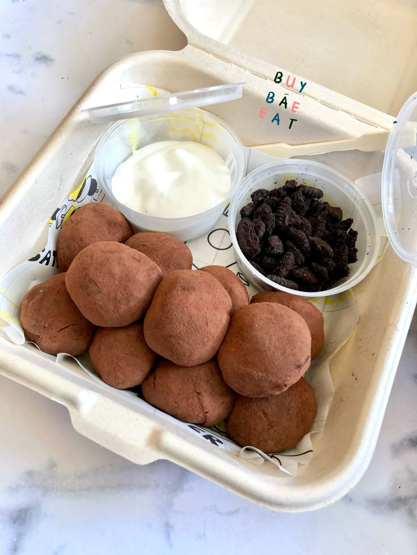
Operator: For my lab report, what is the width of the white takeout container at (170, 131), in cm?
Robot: 7.7 cm
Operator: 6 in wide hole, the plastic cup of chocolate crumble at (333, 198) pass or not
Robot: yes
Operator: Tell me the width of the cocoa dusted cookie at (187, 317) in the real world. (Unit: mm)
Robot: 37 mm
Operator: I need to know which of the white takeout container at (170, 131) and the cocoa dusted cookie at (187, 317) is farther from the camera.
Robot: the white takeout container
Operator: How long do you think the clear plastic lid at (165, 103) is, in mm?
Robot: 71 mm
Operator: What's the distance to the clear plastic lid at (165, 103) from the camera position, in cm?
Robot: 29.3 cm
